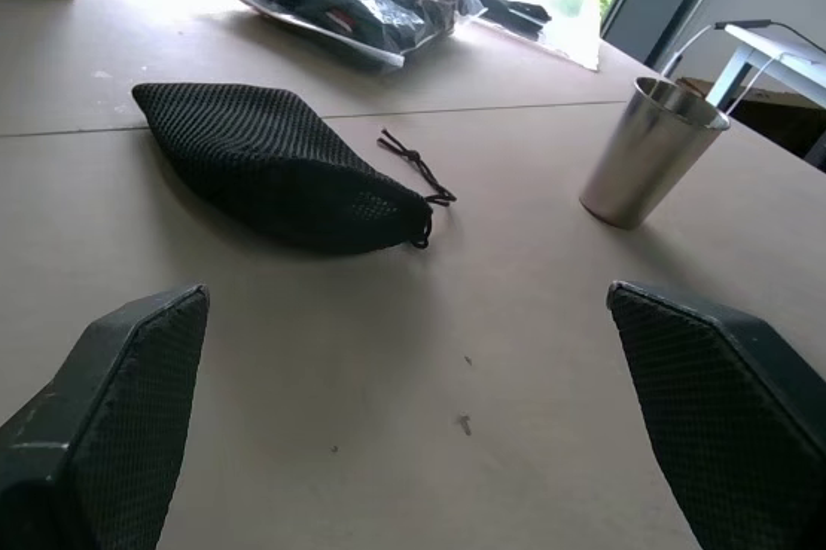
To drag the black drawstring pouch toward the middle of the image, which side of it do you hold, right or left?
Right.
After swapping the positions of the metal cup and the black drawstring pouch in an editor, which side of the metal cup is the black drawstring pouch on, right or left?
Right.
Suppose a robot drags the metal cup a little to the left. Relative to the image, is that away from the centre or toward the centre?
Toward the centre.
